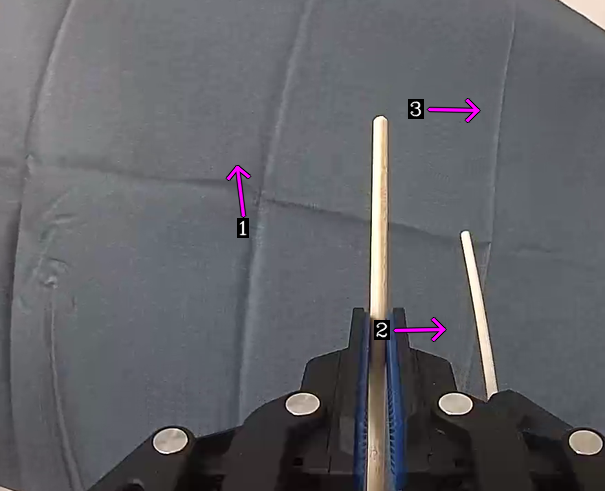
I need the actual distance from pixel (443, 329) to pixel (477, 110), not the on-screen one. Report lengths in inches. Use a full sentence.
In the real scene, pixel (443, 329) and pixel (477, 110) are separated by 8.0 inches, point to point.
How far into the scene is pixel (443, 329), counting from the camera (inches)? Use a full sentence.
Pixel (443, 329) is at a depth of 13.8 inches.
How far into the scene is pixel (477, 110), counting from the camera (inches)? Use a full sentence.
Pixel (477, 110) appears at a camera distance of 13.8 inches.
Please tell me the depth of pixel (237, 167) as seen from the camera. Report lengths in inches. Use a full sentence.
Seen from the camera, pixel (237, 167) lies at a depth of 12.3 inches.
